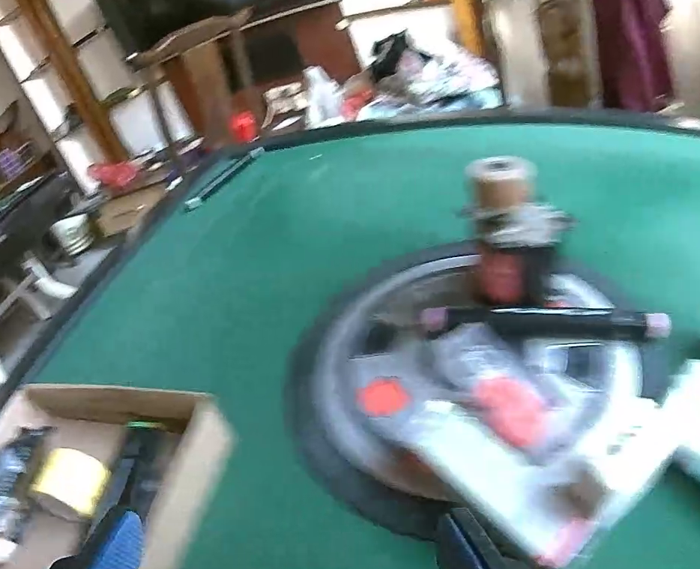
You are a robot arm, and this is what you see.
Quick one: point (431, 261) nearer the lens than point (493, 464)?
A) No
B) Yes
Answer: A
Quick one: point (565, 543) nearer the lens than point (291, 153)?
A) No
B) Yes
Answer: B
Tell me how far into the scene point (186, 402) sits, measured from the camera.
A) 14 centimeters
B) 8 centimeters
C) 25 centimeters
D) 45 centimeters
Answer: C
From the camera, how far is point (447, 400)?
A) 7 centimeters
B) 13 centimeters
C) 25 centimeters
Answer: C
